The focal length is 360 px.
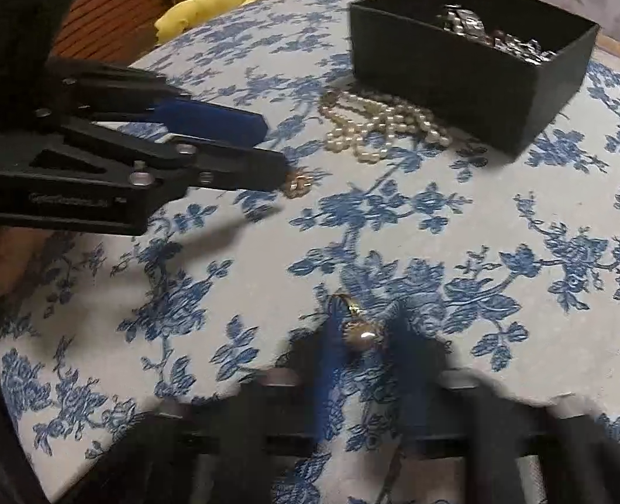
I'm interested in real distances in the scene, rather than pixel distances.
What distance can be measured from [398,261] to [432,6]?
8.57 inches

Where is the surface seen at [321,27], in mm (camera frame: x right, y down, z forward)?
(5, -217, 302)

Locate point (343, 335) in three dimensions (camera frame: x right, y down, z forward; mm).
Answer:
(10, 26, 109)

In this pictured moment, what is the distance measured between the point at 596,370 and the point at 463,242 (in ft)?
0.26

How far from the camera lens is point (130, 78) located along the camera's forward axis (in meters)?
0.15

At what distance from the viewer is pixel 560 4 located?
3.974ft

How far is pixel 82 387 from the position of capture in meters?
0.13

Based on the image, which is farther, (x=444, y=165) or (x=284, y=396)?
(x=444, y=165)

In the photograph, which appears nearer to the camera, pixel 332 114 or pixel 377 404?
pixel 377 404

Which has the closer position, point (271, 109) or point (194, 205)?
point (194, 205)

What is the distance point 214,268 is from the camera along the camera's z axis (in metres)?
0.16

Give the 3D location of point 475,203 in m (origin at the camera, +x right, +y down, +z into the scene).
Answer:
(0.077, -0.022, 0.153)

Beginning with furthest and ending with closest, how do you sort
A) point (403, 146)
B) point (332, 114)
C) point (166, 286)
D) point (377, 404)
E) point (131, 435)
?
point (332, 114) > point (403, 146) > point (166, 286) > point (377, 404) > point (131, 435)

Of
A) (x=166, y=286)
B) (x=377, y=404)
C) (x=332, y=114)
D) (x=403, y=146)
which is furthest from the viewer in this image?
(x=332, y=114)

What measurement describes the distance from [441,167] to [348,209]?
54mm

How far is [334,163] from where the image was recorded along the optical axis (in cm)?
18.4

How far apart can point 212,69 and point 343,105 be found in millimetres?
146

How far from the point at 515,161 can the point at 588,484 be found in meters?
0.17

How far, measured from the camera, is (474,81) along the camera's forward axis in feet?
0.50

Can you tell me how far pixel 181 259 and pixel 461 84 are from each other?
166 millimetres

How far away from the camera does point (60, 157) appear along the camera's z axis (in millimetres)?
88

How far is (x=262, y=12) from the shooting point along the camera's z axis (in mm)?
365

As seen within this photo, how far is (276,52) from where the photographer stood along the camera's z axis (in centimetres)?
28.0
